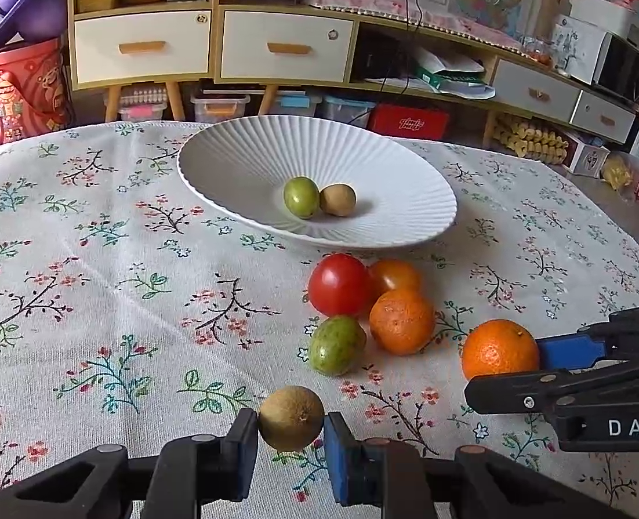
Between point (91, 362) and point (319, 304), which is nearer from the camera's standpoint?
point (91, 362)

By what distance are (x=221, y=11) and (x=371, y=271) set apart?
99.3cm

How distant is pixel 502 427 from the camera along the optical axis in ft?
0.661

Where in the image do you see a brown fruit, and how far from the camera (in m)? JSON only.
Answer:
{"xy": [291, 418], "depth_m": 0.139}

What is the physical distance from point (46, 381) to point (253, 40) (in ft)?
3.528

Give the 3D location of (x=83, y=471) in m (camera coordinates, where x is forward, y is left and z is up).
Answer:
(0.075, 0.051, -0.045)

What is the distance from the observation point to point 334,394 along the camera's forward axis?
0.206 m

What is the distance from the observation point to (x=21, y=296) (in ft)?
0.697

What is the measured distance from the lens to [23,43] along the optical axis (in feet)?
2.852

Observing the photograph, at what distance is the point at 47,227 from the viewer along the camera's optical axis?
266 millimetres

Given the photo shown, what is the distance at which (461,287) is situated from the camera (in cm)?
28.8

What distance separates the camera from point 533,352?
0.185 m

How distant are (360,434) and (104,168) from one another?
304 mm

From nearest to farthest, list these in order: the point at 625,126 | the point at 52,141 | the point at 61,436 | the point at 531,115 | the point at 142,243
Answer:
the point at 61,436
the point at 142,243
the point at 52,141
the point at 531,115
the point at 625,126

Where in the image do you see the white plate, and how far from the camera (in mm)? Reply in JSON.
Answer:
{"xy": [245, 157], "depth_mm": 343}

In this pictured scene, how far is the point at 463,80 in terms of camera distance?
1291 millimetres

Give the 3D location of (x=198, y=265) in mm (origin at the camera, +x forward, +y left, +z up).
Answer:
(257, 73, -3)

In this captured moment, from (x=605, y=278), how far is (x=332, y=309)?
0.302 m

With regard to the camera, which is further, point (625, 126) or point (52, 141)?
point (625, 126)
